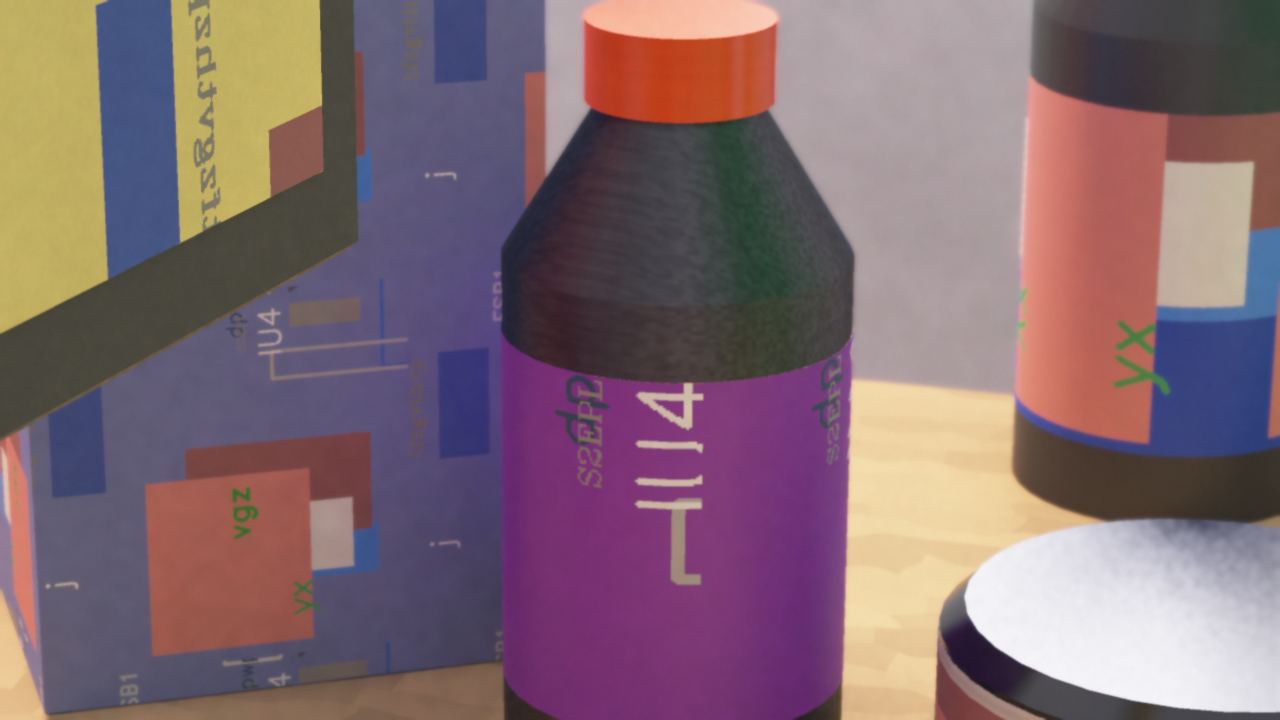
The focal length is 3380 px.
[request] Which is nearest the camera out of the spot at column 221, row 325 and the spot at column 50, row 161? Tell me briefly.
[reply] The spot at column 50, row 161 is the nearer one.
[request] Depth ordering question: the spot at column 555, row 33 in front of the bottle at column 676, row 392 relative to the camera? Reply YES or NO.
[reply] NO
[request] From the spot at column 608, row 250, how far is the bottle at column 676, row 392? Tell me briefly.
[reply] I'd say 2.4 cm.
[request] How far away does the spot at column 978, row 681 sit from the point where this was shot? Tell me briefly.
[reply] 51.3 cm or so.
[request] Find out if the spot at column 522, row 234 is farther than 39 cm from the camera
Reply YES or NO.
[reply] YES
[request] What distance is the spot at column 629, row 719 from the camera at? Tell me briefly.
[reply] About 52.9 cm from the camera.
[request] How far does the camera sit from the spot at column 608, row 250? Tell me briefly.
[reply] Roughly 51.1 cm.
